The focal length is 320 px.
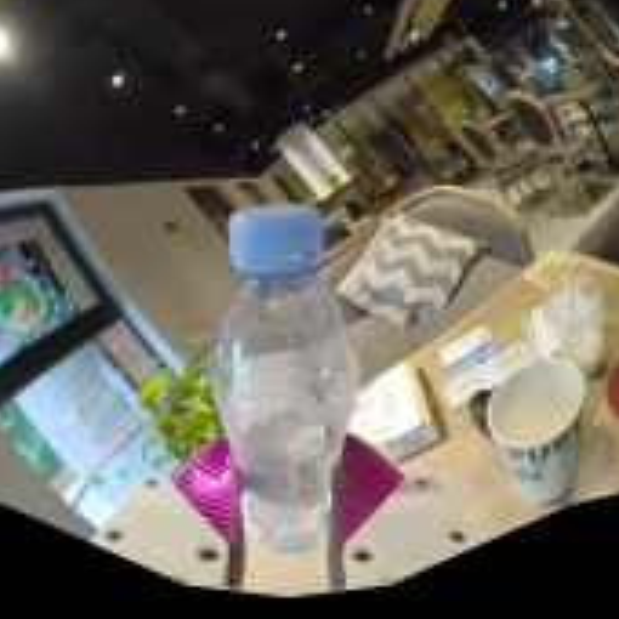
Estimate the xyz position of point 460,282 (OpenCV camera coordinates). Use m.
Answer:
(0.578, -0.103, 1.116)

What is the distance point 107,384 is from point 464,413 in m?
1.653

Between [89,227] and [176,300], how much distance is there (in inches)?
33.74

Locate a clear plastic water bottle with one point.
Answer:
(282, 384)

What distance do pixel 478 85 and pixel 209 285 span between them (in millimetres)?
6779

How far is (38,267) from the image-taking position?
51.71 inches

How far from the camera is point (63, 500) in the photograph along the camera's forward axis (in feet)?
2.252

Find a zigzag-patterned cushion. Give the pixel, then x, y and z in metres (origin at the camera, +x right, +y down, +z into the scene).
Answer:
(413, 260), at (0.405, -0.190, 1.184)

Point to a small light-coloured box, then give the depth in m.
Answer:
(405,409), 0.414 m

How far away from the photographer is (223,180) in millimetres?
4724

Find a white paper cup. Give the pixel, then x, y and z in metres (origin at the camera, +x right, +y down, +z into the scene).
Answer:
[537,427], at (0.218, 0.111, 0.225)

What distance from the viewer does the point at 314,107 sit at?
4.982 meters

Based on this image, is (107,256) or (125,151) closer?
(107,256)

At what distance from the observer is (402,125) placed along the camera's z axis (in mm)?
5352

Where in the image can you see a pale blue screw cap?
[278,242]

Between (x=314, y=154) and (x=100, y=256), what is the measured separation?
156.91 inches

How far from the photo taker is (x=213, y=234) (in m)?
3.410

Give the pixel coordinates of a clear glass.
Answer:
(569,322)

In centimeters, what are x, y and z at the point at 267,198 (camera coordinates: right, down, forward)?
(-79.8, -216.9, 591.9)

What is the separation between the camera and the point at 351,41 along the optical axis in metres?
3.450

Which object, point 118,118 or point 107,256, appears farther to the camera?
point 118,118

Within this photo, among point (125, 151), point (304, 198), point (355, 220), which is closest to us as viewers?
point (125, 151)

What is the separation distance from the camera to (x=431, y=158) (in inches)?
217.85
